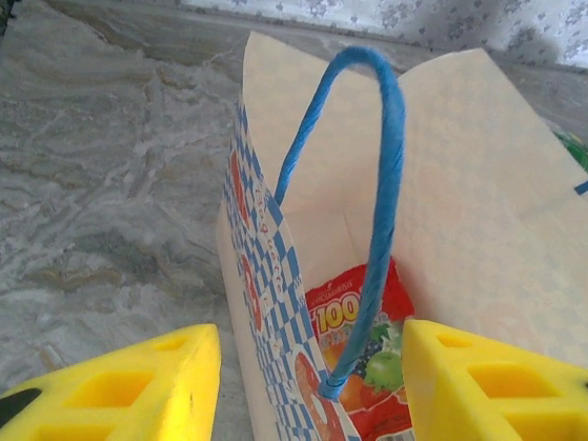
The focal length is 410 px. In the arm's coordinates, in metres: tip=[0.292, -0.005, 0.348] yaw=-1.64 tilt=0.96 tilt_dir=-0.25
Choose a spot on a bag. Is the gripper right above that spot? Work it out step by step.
Bag: pixel (513, 259)
Where the gripper would land: (222, 391)
Error right in the picture ≈ 0.185 m
Error up in the picture ≈ 0.079 m
Picture right, in the arm's axes = (cos(yaw), sin(yaw)) = (cos(-1.64), sin(-1.64)) = (-0.069, -0.998)
Picture up, in the arm's axes = (-sin(yaw), cos(yaw)) = (0.998, -0.069)
Move = error right * picture right + error up * picture up = 0.185 * (-0.069, -0.998) + 0.079 * (0.998, -0.069) = (0.066, -0.190) m
Target = tip + move = (0.292, -0.005) + (0.066, -0.190) = (0.358, -0.195) m
Length of the move = sqrt(0.066^2 + (-0.190)^2) = 0.201 m
Lined up (within 0.02 m)? 0.201 >= 0.02, so no
